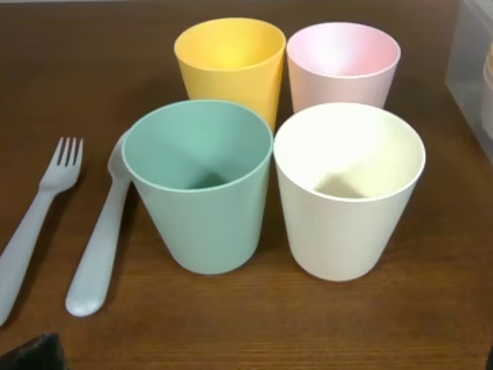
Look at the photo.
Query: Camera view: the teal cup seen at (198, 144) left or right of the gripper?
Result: left
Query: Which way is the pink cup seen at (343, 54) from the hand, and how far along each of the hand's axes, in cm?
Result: 4.5 centimeters right, 2.4 centimeters up and 27.5 centimeters forward
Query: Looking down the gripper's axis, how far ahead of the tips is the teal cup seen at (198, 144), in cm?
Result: around 18.7 centimeters
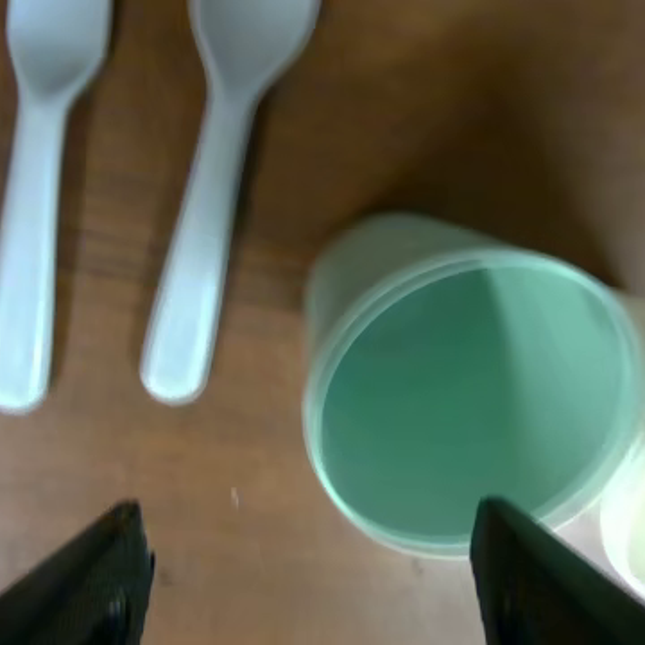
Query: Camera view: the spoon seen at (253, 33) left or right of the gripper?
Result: left
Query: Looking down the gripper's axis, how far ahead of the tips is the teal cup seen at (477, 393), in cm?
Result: around 8.5 centimeters
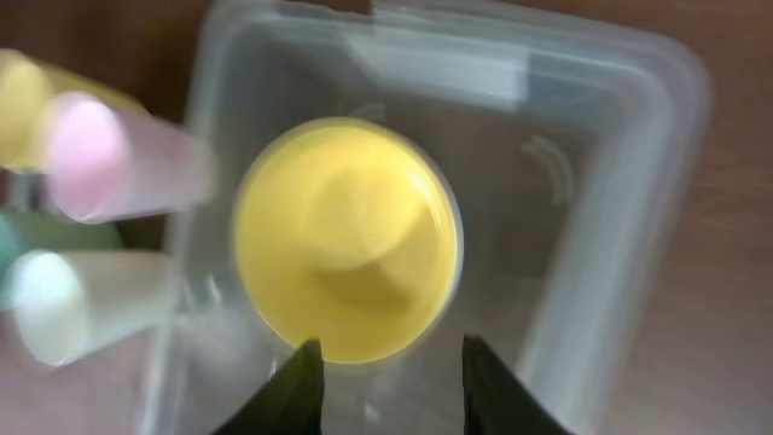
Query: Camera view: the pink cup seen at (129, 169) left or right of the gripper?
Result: left
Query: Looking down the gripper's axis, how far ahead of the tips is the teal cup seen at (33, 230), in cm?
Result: around 18.0 centimeters
